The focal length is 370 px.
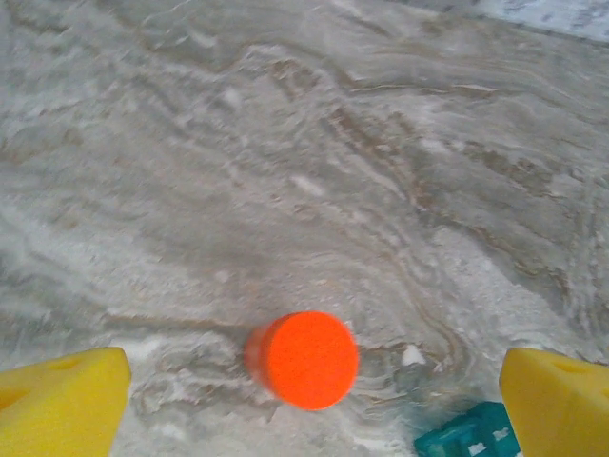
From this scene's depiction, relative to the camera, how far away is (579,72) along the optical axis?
1.689ft

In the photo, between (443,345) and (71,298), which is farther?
(443,345)

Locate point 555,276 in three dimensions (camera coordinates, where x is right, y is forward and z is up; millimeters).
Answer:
(265, 398, -51)

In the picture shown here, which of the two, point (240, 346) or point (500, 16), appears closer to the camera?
point (240, 346)

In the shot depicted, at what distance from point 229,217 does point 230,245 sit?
0.080 ft

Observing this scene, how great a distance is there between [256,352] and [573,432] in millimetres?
209

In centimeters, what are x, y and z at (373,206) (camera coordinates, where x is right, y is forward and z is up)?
(6.2, 36.2, 2.2)

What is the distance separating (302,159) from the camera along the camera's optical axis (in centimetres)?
35.6

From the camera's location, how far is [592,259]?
41.9 centimetres

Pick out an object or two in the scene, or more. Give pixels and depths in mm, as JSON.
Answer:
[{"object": "orange bottle", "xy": [310, 361], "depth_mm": 197}]

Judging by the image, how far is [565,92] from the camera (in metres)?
0.494

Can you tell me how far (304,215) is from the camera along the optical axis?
1.116ft

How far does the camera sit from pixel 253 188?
0.334 m

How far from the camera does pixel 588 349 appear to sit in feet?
1.251

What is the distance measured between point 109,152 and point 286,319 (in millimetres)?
218

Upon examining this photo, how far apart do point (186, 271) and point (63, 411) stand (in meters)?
0.236

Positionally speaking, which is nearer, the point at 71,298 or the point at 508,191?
the point at 71,298

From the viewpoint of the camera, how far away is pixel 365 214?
0.357m
